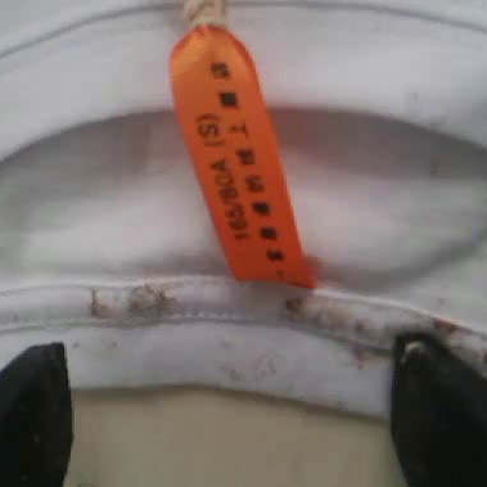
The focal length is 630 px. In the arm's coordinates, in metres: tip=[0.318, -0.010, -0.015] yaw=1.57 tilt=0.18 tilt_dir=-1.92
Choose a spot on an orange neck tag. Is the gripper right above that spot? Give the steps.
Orange neck tag: pixel (238, 157)
Where the gripper would land: (237, 367)
Gap right in the image ≈ 0.001 m
Gap up in the image ≈ 0.045 m
Image right, in the arm's axes = (cos(yaw), sin(yaw)) = (cos(1.57), sin(1.57)) = (0.001, 1.000)
Image up, in the arm's axes = (-sin(yaw), cos(yaw)) = (-1.000, 0.001)
Move = gap right * image right + gap up * image up = 0.001 * (0.001, 1.000) + 0.045 * (-1.000, 0.001) = (-0.045, 0.001) m
Target = tip + move = (0.318, -0.010) + (-0.045, 0.001) = (0.273, -0.009) m
Distance to move = sqrt((-0.045)^2 + 0.001^2) = 0.045 m
Lined up (within 0.02 m)? 0.045 >= 0.02, so no
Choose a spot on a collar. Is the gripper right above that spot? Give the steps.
Collar: pixel (198, 325)
Where the gripper would land: (237, 367)
Gap right in the image ≈ -0.008 m
Gap up in the image ≈ 0.009 m
Image right, in the arm's axes = (cos(yaw), sin(yaw)) = (cos(1.57), sin(1.57)) = (0.001, 1.000)
Image up, in the arm's axes = (-sin(yaw), cos(yaw)) = (-1.000, 0.001)
Move = gap right * image right + gap up * image up = -0.008 * (0.001, 1.000) + 0.009 * (-1.000, 0.001) = (-0.009, -0.008) m
Target = tip + move = (0.318, -0.010) + (-0.009, -0.008) = (0.309, -0.018) m
Distance to move = sqrt((-0.009)^2 + (-0.008)^2) = 0.012 m
Lined up (within 0.02 m)? 0.012 < 0.02, so yes
